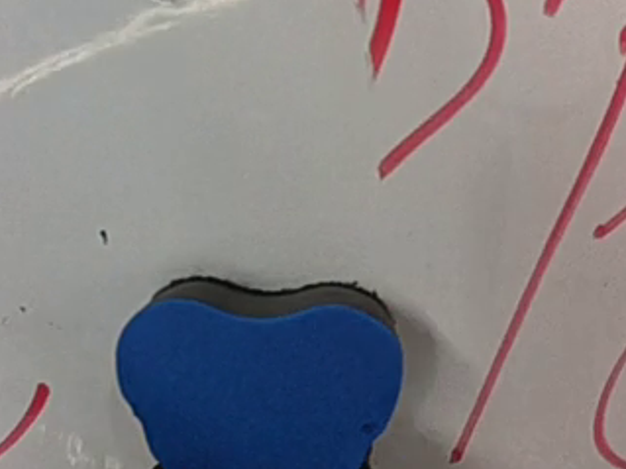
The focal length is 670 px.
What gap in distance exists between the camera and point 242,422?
0.285 ft

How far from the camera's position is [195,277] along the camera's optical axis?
4.06 inches

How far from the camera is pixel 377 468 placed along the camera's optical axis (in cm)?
11.9

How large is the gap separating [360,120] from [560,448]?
0.240 feet

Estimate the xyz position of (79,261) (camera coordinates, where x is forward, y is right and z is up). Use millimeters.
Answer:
(103, -37, -5)

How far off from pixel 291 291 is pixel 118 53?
43 millimetres

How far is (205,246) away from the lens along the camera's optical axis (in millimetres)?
101

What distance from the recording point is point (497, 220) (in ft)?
0.32

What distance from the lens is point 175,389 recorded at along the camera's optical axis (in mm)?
87

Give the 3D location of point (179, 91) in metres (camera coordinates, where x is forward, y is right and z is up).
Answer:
(0.091, -0.019, 0.020)

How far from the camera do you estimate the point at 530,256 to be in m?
0.10

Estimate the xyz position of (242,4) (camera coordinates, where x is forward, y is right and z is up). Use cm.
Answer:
(8.5, -0.9, 3.1)

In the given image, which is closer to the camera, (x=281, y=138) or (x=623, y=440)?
(x=281, y=138)

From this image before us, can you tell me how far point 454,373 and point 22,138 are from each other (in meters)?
0.08

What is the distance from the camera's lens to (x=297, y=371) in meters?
0.09

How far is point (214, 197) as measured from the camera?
0.320 feet

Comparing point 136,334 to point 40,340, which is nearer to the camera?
point 136,334

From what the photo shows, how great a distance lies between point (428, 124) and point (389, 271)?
0.02 m

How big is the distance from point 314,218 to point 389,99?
0.068 ft

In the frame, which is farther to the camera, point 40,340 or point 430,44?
point 40,340

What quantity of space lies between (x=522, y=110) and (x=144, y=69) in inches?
2.11
